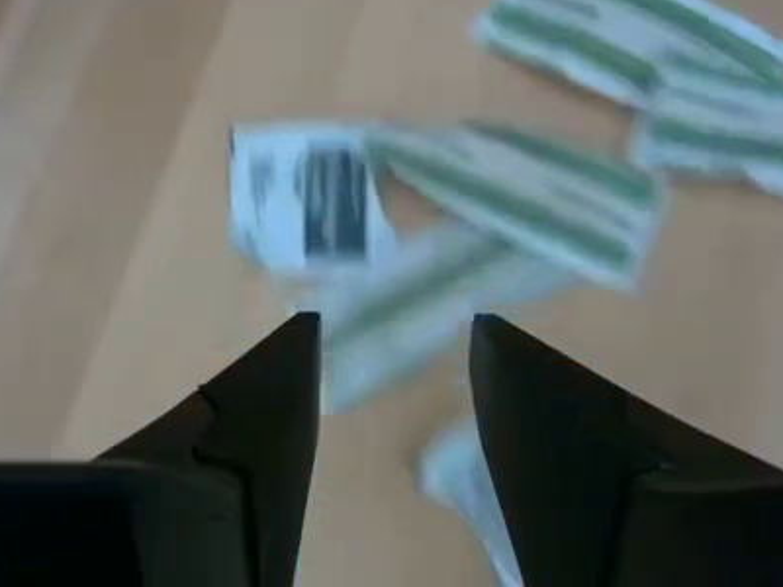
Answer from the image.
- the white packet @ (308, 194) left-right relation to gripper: left
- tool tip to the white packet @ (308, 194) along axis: 10.0 centimetres
